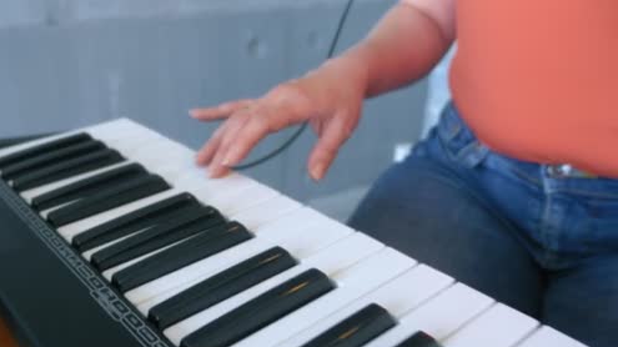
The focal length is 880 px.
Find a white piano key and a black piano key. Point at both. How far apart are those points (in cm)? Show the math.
White piano key: pixel (281, 240), depth ≈ 45.8 cm
Black piano key: pixel (256, 313), depth ≈ 40.9 cm
Offset across the image ≈ 3.5 cm
Depth offset = 45.8 - 40.9 = 4.9 cm
Straight-line distance = sqrt(offset across the image^2 + depth offset^2) = sqrt(3.5^2 + 4.9^2) = 6.0 cm
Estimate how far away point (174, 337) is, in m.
0.405
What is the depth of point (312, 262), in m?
0.440
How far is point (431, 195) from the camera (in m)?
0.575
